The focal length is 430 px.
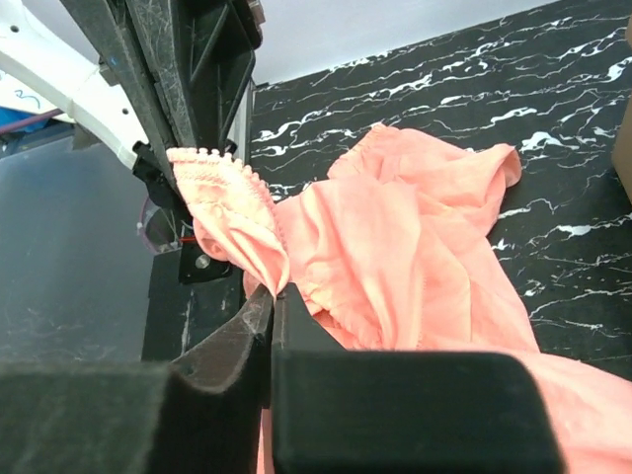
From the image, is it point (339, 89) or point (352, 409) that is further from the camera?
point (339, 89)

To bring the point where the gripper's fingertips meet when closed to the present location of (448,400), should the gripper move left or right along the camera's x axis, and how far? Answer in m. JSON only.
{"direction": "right", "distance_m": 0.024}

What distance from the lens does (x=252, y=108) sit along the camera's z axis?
69.0cm

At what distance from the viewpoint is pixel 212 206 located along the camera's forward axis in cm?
13.9

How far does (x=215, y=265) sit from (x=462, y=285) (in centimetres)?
28.1

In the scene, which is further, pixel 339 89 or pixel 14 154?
pixel 14 154

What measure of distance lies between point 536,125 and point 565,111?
3.8 cm

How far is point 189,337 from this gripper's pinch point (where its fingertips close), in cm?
36.2

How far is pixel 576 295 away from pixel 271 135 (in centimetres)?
43.6

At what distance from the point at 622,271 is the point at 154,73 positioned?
42.3cm

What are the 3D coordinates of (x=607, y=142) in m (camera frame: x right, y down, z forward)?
(0.313, -0.101, 0.471)

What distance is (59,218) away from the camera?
2.180 ft

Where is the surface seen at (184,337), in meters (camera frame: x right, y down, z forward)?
(-0.149, 0.113, 0.473)

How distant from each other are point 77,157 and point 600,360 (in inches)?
31.83

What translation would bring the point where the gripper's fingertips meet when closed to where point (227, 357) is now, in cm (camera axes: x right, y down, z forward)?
(-0.3, 0.4, -6.8)

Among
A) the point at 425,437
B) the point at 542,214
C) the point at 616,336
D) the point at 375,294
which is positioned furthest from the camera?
the point at 542,214

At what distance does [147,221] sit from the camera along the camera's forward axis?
600 millimetres

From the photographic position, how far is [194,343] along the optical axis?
1.534ft

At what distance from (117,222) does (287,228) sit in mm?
310

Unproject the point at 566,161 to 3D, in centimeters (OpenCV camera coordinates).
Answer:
(27.0, -8.2, 47.2)

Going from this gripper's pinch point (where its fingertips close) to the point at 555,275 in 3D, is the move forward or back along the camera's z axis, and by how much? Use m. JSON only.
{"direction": "forward", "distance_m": 0.257}

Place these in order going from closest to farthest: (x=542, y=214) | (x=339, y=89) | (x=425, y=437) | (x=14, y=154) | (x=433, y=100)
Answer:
(x=425, y=437) < (x=542, y=214) < (x=433, y=100) < (x=339, y=89) < (x=14, y=154)

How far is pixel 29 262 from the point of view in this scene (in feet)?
2.052

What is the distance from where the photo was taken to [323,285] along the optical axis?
410 mm

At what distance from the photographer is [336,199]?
40.4cm

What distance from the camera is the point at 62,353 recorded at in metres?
0.508

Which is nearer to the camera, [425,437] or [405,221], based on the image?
[425,437]
